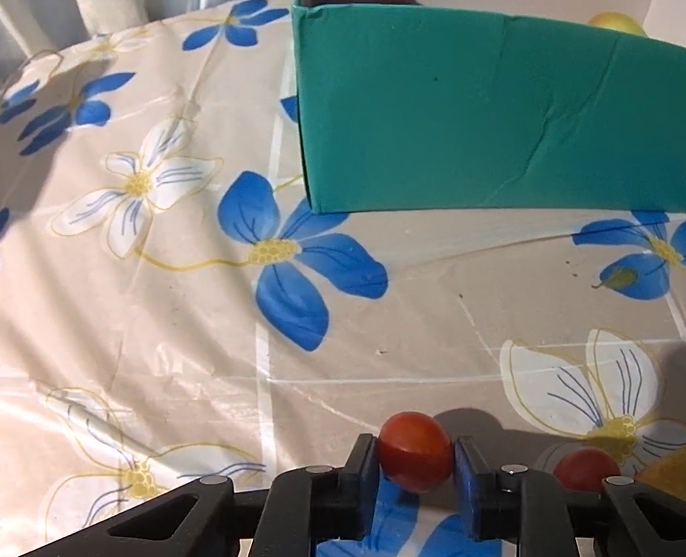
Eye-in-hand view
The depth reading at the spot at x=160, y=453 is 0.172m.
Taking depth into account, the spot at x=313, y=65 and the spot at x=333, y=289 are 0.096m apart.
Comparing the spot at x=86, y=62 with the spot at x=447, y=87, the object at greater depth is the spot at x=86, y=62.
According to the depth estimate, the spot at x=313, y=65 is 0.173m from the camera.
